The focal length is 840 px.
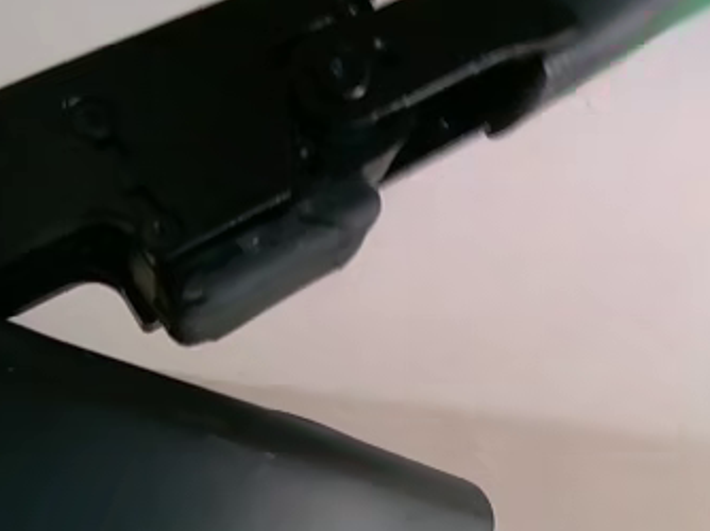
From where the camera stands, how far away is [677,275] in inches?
22.50

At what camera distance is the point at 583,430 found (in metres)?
0.834

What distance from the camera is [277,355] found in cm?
69.3

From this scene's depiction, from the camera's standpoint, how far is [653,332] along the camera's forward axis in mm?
647

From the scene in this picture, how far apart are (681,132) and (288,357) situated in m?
0.374

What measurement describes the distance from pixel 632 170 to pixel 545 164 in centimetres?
5.2

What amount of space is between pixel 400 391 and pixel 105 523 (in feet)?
2.307

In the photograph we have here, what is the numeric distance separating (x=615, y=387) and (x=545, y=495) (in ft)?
0.612

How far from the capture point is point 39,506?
0.057 meters

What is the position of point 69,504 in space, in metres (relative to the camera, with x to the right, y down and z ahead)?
(-0.019, 0.016, 0.058)

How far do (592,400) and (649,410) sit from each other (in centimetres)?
6.9

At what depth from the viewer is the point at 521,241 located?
53.6 centimetres

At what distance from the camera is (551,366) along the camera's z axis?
0.702m

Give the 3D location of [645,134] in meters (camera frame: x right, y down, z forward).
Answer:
(0.159, -0.071, 0.446)

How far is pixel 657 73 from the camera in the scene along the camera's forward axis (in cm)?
40.7

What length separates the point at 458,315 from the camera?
0.627 m

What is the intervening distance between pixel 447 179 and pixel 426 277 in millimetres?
112

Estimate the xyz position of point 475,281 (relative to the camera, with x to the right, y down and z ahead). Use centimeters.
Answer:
(8.5, 1.1, 58.1)
